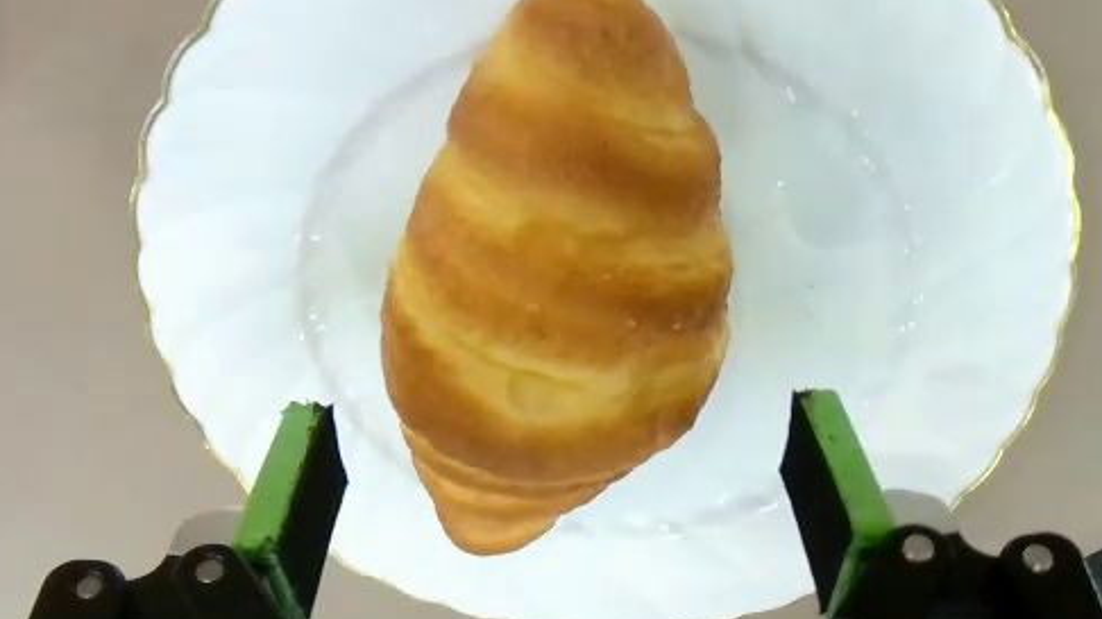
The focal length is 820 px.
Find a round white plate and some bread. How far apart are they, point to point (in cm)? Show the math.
Round white plate: pixel (885, 180), depth ≈ 15.8 cm
Bread: pixel (556, 259), depth ≈ 13.4 cm
Difference in the image plane ≈ 7.1 cm
Depth difference = 15.8 − 13.4 = 2.4 cm
Total distance = √(difference in the image plane² + depth difference²) = √(7.1² + 2.4²) = 7.5 cm
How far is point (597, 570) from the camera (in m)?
0.23
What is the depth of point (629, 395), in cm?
14.3
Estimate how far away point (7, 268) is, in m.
0.21
